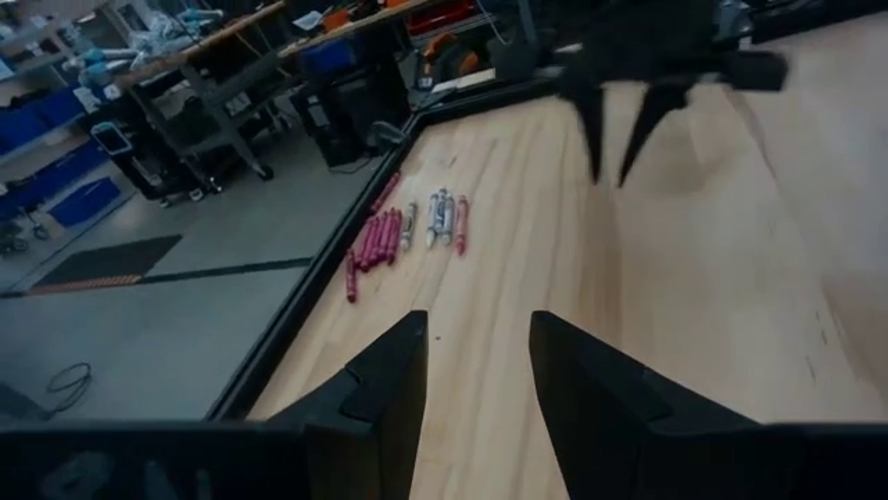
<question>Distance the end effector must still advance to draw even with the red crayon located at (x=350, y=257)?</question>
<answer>33.2 cm</answer>
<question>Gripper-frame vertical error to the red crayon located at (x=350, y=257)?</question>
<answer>Down 10.4 cm</answer>
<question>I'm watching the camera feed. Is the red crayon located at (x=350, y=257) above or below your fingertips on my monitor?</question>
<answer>Above</answer>
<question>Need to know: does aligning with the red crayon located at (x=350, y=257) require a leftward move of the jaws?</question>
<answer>Yep</answer>
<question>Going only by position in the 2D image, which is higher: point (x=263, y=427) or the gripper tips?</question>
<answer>The gripper tips</answer>
